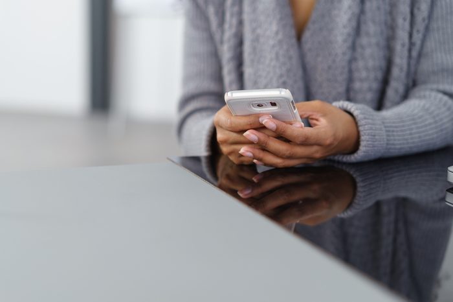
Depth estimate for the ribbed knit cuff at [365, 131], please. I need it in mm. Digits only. 875
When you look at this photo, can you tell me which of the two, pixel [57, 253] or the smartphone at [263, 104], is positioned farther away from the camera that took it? smartphone at [263, 104]
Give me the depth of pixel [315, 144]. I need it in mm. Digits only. 825
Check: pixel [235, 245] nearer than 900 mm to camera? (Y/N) Y
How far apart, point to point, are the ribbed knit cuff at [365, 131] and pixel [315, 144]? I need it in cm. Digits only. 8
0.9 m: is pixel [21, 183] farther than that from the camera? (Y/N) N
